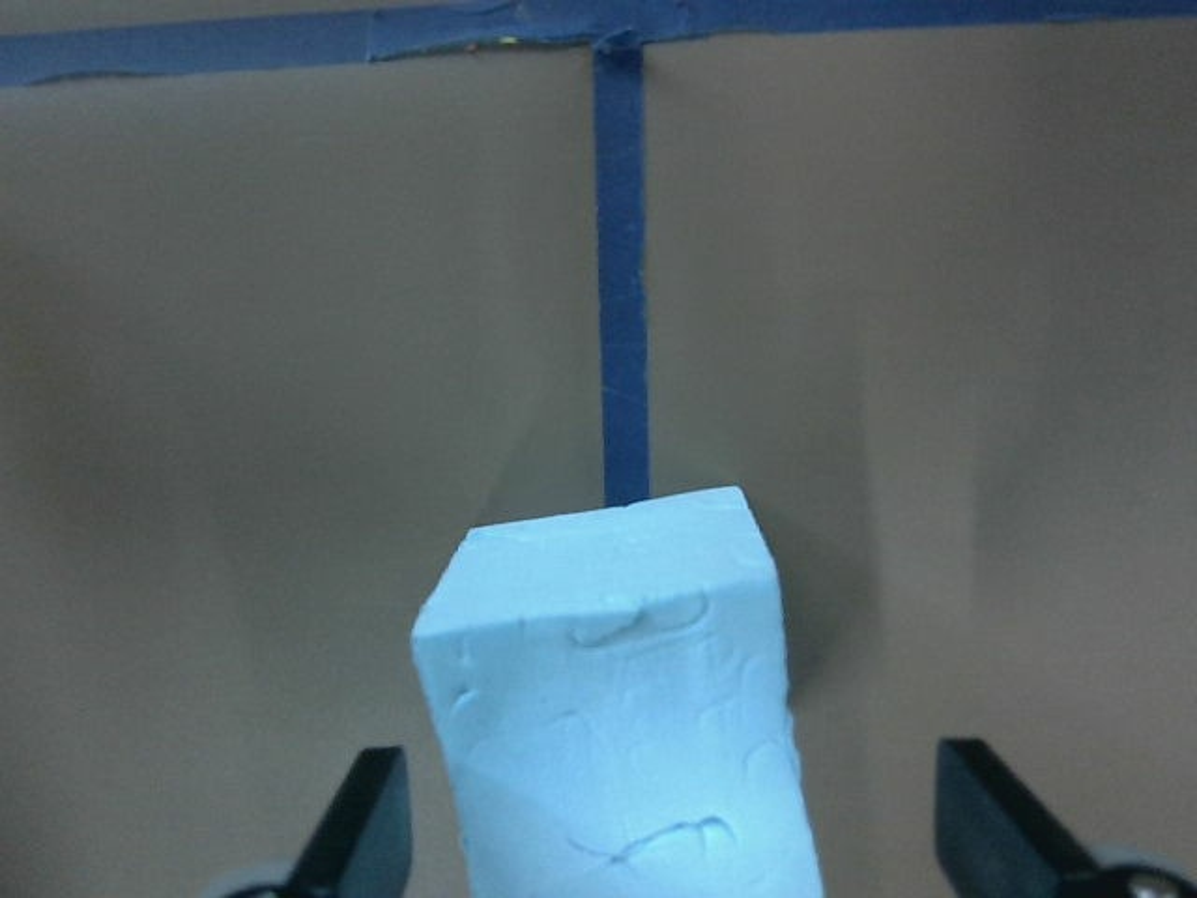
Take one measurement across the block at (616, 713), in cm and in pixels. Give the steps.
Actual size ≈ 5.7 cm
Opposite edges: (439, 738), (787, 690)
Size in pixels = √((787 - 439)² + (738 - 690)²) = 351 px
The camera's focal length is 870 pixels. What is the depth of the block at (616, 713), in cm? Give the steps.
Depth = focal length × actual size / size in pixels = 870 × 5.7 / 351 = 14.1 cm
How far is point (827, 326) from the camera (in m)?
0.18
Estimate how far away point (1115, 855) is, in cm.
20.4
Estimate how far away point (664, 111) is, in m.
0.17
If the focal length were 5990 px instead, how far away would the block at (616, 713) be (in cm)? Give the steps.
Depth = focal length × actual size / size in pixels = 5990 × 5.7 / 351 = 97.3 cm
